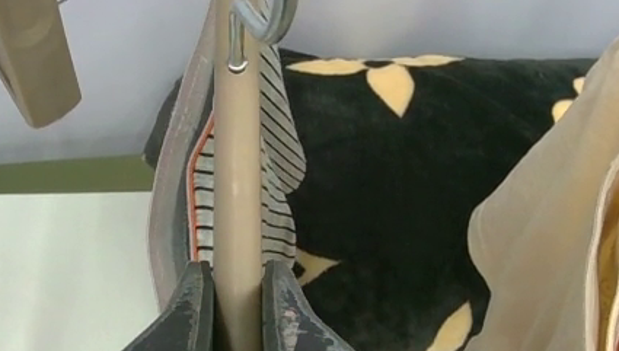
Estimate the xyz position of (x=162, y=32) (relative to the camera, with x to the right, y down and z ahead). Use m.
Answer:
(-0.147, -0.141, 0.614)

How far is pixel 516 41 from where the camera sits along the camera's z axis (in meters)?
0.69

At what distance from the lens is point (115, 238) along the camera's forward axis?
0.67 metres

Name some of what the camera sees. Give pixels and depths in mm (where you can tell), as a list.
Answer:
- striped underwear [283,171]
- wooden hanger [238,133]
- clip [24,25]: 183 mm
- beige underwear [555,280]

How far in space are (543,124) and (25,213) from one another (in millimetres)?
536

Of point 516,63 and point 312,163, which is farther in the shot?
point 516,63

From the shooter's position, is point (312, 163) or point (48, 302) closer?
point (312, 163)

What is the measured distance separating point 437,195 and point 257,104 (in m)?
0.39

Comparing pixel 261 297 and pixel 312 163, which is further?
pixel 312 163

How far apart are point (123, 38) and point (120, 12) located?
32 millimetres

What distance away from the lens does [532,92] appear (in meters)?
0.56

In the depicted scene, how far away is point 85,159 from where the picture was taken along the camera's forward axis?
0.74 m

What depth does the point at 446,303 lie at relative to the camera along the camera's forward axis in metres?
0.51

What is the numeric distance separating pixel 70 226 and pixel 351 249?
1.143ft

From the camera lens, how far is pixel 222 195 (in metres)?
0.13

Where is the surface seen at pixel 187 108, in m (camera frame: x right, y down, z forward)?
(-0.033, -0.018, 0.164)

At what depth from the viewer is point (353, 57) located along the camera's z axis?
0.67 metres

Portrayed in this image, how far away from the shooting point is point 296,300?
11.7 centimetres
